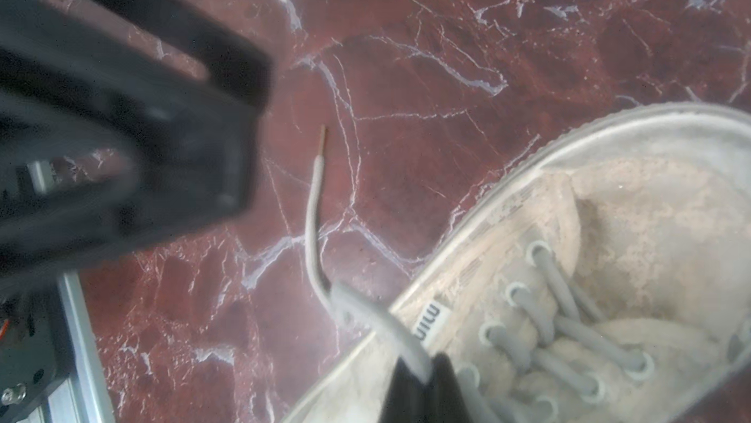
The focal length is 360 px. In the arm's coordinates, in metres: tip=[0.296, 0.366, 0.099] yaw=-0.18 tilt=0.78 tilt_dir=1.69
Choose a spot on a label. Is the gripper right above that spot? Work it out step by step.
Label: at (434, 322)
Spot straight below the gripper: (444, 350)
Error right in the image ≈ -0.005 m
Error up in the image ≈ 0.008 m
Image right, in the arm's axes = (cos(yaw), sin(yaw)) = (cos(-0.18), sin(-0.18)) = (0.984, -0.179)
Image up, in the arm's axes = (-sin(yaw), cos(yaw)) = (0.179, 0.984)
Move = error right × image right + error up × image up = -0.005 × (0.984, -0.179) + 0.008 × (0.179, 0.984) = (-0.003, 0.009) m
Goal = tip + move = (0.296, 0.366) + (-0.003, 0.009) = (0.293, 0.375) m
Length of the move = √((-0.003)² + 0.009²) = 0.009 m
Lined up (within 0.02 m)? 0.009 < 0.02, so yes
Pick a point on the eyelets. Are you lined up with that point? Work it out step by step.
Eyelets: at (517, 293)
Spot straight below the gripper: (444, 350)
Error right in the image ≈ 0.025 m
Error up in the image ≈ 0.018 m
Image right, in the arm's axes = (cos(yaw), sin(yaw)) = (cos(-0.18), sin(-0.18)) = (0.984, -0.179)
Image up, in the arm's axes = (-sin(yaw), cos(yaw)) = (0.179, 0.984)
Move = error right × image right + error up × image up = 0.025 × (0.984, -0.179) + 0.018 × (0.179, 0.984) = (0.028, 0.013) m
Goal = tip + move = (0.296, 0.366) + (0.028, 0.013) = (0.324, 0.379) m
Length of the move = √(0.028² + 0.013²) = 0.031 m
Lined up (within 0.02 m)? 0.031 ≥ 0.02, so no
